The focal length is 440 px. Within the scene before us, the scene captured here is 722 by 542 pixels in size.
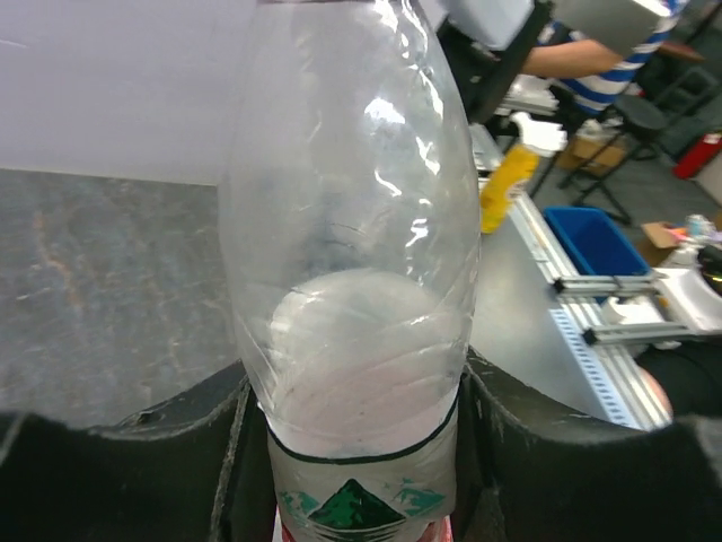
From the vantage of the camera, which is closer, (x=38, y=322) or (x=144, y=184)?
(x=38, y=322)

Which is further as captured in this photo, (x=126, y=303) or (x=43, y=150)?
(x=43, y=150)

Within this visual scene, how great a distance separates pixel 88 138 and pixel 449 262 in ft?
2.526

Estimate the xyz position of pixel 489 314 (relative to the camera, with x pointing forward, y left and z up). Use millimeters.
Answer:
(745, -204, -71)

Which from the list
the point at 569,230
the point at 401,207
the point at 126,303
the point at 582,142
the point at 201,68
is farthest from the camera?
the point at 582,142

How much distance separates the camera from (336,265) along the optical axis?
85mm

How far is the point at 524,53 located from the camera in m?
0.420

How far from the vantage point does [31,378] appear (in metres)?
0.473

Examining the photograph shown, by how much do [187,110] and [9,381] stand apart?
444 millimetres

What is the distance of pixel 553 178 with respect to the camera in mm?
2888

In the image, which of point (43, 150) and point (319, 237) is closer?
point (319, 237)

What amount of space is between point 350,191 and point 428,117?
0.020m

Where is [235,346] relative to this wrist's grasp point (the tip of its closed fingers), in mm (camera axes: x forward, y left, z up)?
(422, 170, -77)

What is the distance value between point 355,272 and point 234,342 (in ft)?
1.729

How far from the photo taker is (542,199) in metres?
2.676

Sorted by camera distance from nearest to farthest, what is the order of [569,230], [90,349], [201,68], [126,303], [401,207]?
[401,207]
[90,349]
[126,303]
[201,68]
[569,230]

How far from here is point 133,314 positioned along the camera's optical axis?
0.557 m

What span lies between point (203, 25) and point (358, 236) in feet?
2.168

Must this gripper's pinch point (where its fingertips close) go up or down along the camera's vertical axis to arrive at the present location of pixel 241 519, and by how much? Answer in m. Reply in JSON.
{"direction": "down", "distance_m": 0.025}

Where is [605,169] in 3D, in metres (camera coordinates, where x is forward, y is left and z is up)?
(3.025, -1.638, 0.707)

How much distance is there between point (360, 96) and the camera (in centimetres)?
8.1

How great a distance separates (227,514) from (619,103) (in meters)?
3.005

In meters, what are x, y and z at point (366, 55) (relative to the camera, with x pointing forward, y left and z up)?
(0.080, 0.000, 0.039)

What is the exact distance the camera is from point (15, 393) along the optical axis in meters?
0.460

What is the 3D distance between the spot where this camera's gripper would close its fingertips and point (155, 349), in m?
0.471

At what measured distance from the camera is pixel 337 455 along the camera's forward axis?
83 mm

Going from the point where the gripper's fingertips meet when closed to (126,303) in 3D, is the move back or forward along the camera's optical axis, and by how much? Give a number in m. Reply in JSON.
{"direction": "forward", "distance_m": 0.414}
